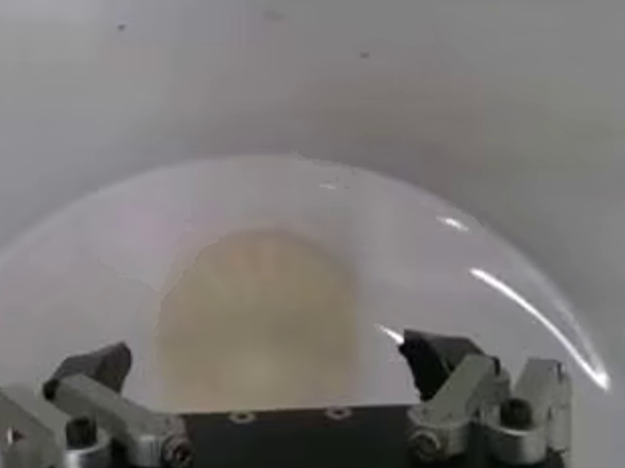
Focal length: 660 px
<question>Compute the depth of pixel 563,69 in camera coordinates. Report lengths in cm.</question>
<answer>Roughly 34.2 centimeters.</answer>
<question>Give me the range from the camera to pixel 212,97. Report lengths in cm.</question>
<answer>Around 29.5 centimeters.</answer>
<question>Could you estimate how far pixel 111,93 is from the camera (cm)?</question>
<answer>It's about 28.4 centimeters away.</answer>
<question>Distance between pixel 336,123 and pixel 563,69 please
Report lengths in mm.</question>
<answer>123 millimeters or so.</answer>
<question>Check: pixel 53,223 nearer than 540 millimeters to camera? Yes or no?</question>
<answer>Yes.</answer>
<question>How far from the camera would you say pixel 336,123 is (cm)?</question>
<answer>The depth is 30.8 centimeters.</answer>
